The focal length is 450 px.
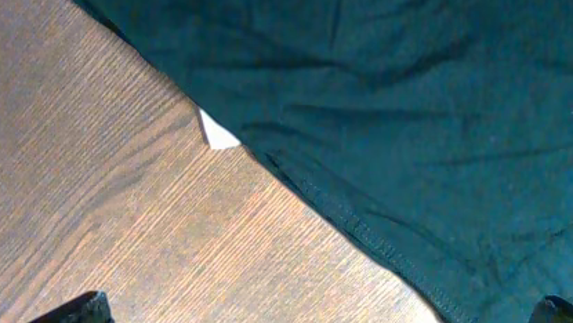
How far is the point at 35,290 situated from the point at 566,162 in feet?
1.271

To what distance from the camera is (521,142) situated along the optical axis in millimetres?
304

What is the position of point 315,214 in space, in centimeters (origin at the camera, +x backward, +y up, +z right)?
(-31.9, -3.8, 2.1)

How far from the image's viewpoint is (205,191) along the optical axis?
315 mm

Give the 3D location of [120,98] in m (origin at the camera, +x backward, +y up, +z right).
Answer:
(-0.304, 0.042, -0.109)

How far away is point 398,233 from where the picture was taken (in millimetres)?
315

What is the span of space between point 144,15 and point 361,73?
0.469 ft

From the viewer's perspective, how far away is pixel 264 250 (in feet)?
1.061

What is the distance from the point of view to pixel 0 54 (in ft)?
0.979

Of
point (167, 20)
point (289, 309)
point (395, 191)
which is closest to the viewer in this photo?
point (167, 20)

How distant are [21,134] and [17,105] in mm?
19

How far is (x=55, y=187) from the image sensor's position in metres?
0.314

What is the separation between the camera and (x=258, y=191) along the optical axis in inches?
12.42

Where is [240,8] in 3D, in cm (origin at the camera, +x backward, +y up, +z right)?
(-28.8, 9.8, -2.9)

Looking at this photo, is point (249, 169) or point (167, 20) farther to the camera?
point (249, 169)

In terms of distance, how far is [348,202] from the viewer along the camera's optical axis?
30.9cm

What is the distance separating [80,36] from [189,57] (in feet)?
0.237

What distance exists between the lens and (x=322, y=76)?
29.5cm

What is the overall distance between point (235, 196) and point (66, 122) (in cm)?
12.1

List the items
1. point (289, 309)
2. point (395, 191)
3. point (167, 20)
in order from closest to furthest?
point (167, 20) < point (395, 191) < point (289, 309)

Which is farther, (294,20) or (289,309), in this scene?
(289,309)

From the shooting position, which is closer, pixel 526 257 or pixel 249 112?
pixel 249 112

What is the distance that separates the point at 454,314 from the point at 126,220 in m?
0.246
